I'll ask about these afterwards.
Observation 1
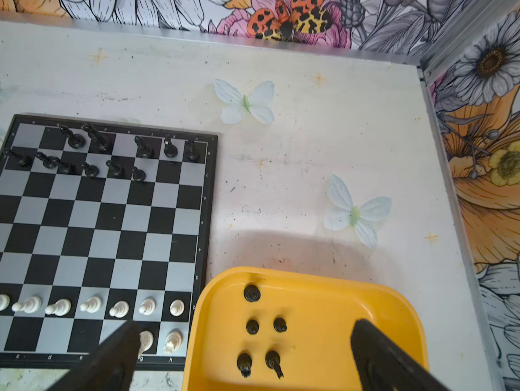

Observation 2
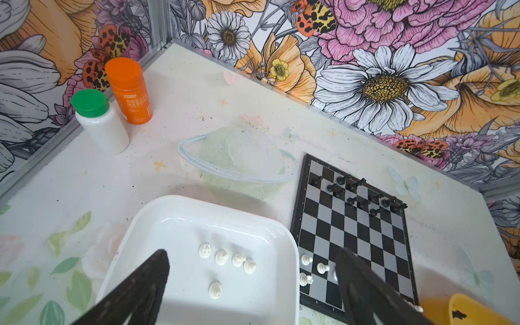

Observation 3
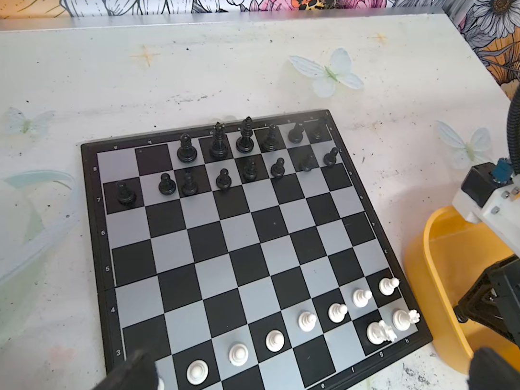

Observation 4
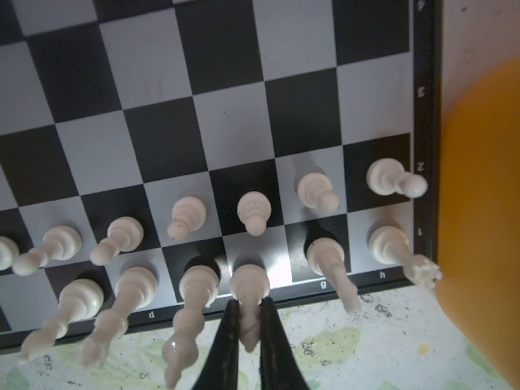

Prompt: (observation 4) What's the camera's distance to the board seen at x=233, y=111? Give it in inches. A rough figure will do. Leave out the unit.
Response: 4

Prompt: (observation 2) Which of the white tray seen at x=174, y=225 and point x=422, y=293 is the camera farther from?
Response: point x=422, y=293

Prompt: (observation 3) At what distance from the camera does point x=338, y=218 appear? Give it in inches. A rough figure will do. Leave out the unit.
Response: 14

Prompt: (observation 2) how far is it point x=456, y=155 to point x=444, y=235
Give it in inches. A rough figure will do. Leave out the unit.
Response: 11

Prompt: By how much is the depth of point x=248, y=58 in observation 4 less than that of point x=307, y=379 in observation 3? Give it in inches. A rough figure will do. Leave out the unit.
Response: 8

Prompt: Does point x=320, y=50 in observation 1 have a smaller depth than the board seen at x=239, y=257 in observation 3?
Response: no

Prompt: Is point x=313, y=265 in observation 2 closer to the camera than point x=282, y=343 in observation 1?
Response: no

